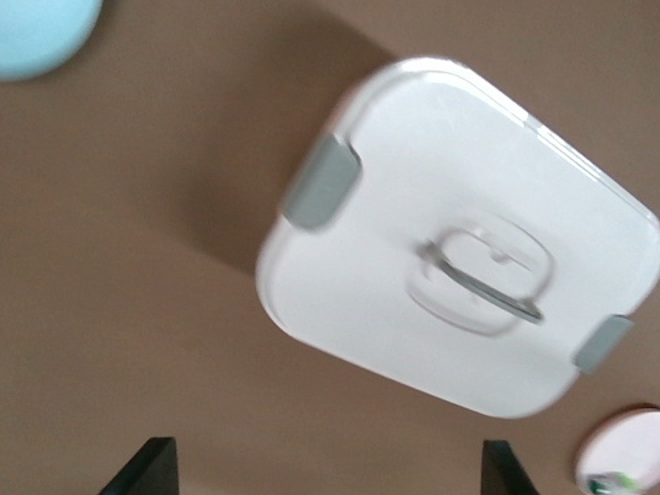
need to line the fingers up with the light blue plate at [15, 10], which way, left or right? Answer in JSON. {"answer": "left"}
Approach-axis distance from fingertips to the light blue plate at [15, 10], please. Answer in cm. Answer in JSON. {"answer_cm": 25.3}
